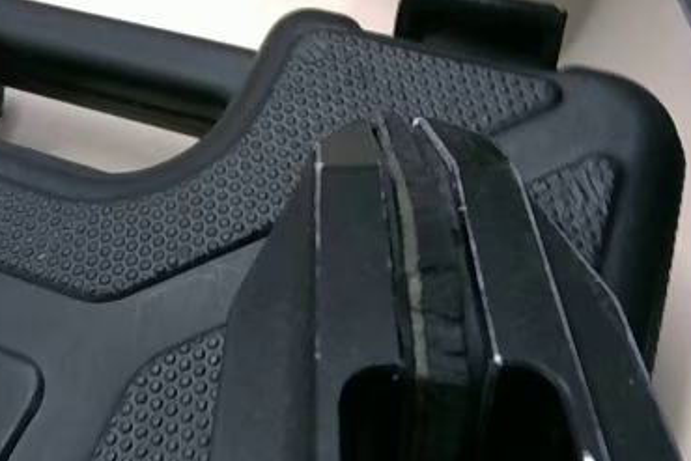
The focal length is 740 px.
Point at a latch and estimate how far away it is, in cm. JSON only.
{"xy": [482, 23], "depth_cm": 13.6}
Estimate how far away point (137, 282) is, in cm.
10.3
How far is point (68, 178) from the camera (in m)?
0.12
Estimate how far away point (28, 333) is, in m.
0.10
